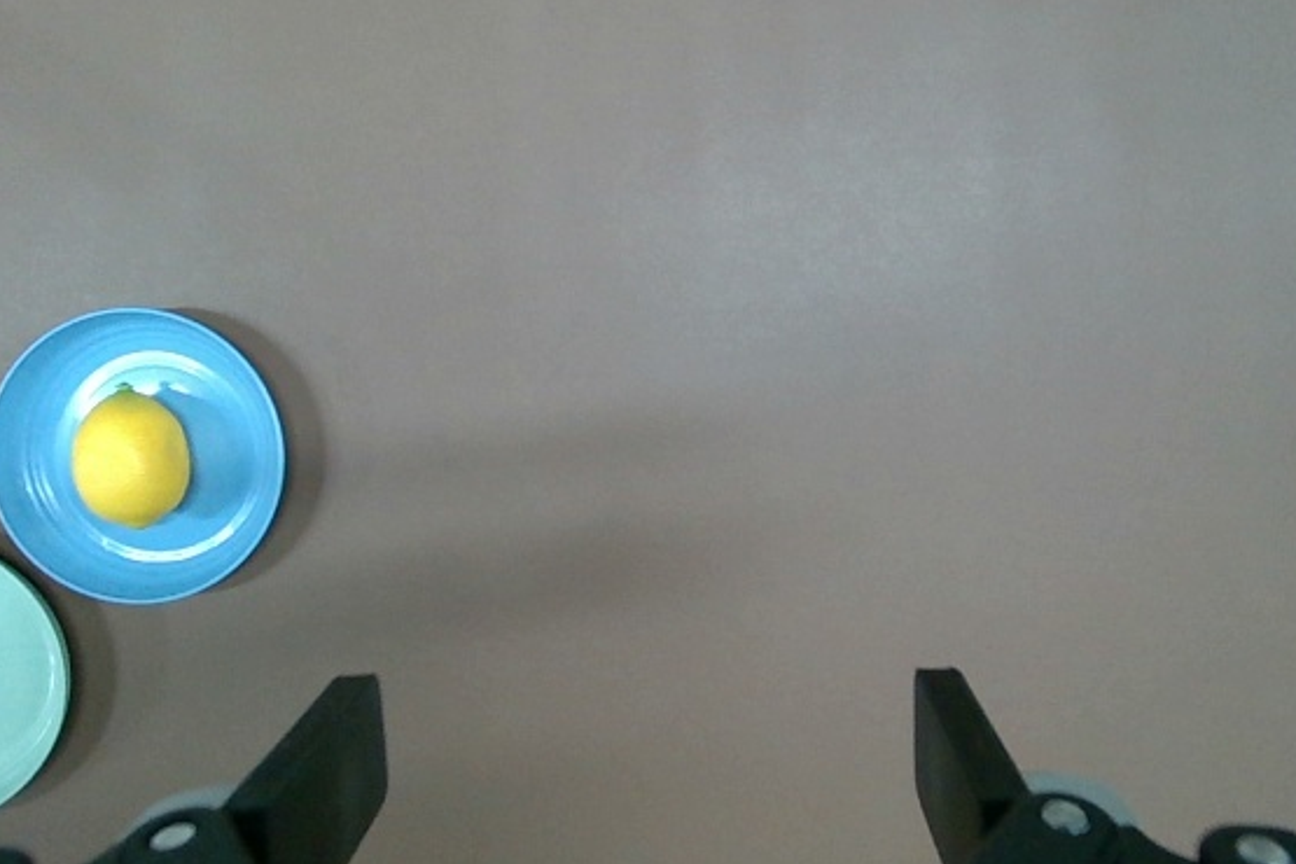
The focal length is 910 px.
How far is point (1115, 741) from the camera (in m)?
0.628
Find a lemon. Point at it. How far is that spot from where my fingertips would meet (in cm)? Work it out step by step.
Where the fingertips would meet: pixel (651, 683), depth ≈ 16.4 cm
Lemon: pixel (131, 458), depth ≈ 55.7 cm
Ahead = object depth - fingertip depth = 55.7 - 16.4 = 39.3 cm
Right of the fingertips ≈ -34.9 cm
Down from the fingertips ≈ 0.5 cm
Straight-line distance = √(ahead² + right² + down²) = √(39.3² + (-34.9)² + 0.5²) = 52.6 cm
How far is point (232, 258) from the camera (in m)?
0.613
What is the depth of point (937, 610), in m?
0.624
